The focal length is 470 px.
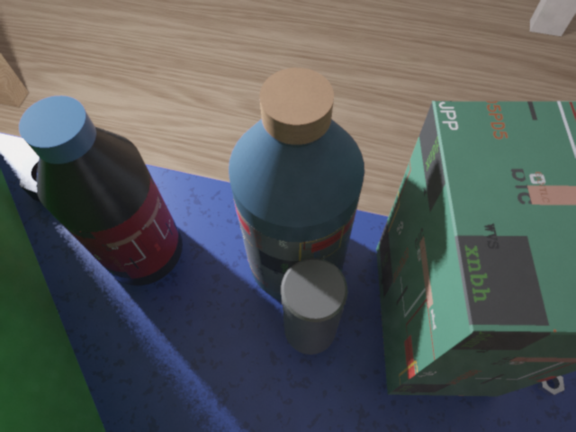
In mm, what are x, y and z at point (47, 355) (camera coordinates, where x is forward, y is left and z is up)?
(262, 135, -78)

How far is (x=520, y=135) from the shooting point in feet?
0.625

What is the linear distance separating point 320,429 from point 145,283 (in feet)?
0.498

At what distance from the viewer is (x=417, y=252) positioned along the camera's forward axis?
0.224 m

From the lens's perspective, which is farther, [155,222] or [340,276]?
[155,222]

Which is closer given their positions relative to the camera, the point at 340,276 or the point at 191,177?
the point at 340,276

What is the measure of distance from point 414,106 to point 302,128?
1089 millimetres

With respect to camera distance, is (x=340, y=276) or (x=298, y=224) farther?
(x=340, y=276)

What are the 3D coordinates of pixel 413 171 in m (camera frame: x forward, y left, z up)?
(0.232, -0.062, 0.022)

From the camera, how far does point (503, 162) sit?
18.4 centimetres

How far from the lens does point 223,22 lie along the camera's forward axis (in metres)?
1.351

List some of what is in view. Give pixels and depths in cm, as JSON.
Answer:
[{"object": "bottle", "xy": [101, 192], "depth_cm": 23.6}, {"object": "box", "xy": [482, 251], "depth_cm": 16.7}]

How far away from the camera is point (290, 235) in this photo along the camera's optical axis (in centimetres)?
22.7

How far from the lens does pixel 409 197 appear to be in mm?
241

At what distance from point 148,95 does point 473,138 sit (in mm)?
1161

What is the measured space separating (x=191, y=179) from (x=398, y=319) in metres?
0.195

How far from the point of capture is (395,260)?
27.3 centimetres

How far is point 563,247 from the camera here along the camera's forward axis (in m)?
0.167
